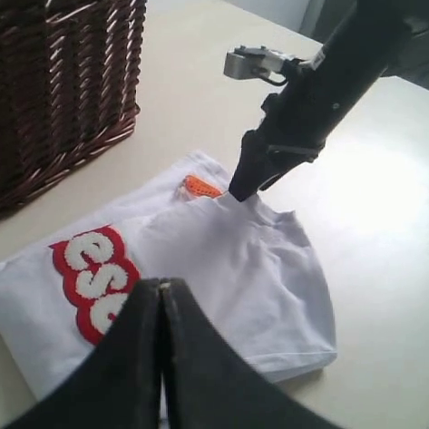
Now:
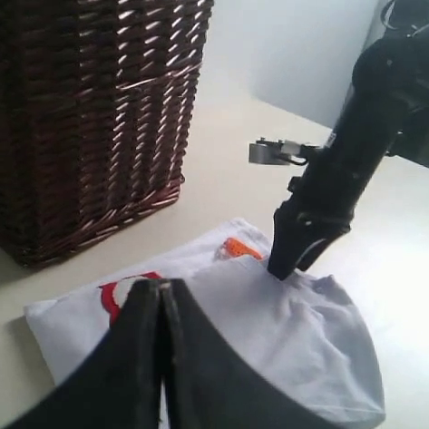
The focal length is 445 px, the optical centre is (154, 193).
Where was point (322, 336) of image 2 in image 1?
[278, 281]
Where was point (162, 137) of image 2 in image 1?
[110, 69]
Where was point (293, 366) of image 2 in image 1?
[249, 317]
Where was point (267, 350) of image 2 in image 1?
[224, 301]
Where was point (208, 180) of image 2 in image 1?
[165, 105]
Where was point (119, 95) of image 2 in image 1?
[51, 30]
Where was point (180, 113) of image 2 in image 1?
[129, 38]
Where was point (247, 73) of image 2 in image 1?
out of view
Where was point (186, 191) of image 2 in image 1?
[142, 122]
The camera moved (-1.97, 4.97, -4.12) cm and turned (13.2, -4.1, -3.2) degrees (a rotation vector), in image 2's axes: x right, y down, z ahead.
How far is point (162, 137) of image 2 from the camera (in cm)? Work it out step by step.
In image 1: (110, 69)
Lens distortion: small
Without the rotation = (110, 69) rotated by (-13.2, 4.1, 3.2) degrees = (147, 174)
Parallax in y = 174 - 137 = 37 px
Pixels from centre = 174 - 193 = -19 px
Depth = (focal length * move down - pixels from centre * move ahead) / parallax = (445 * 4.97 - (-19) * (-4.12)) / 37 = (2211.65 - 78.28) / 37 = 2133.37 / 37 = 57.7 cm
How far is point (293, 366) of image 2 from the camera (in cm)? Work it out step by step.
In image 1: (249, 317)
Lens distortion: small
Without the rotation = (249, 317) rotated by (-13.2, 4.1, 3.2) degrees = (283, 448)
Parallax in y = 448 - 366 = 82 px
Pixels from centre = 448 - 193 = 255 px
Depth = (focal length * move down - pixels from centre * move ahead) / parallax = (445 * 4.97 - 255 * (-4.12)) / 82 = (2211.65 - (-1050.6)) / 82 = 3262.25 / 82 = 39.8 cm
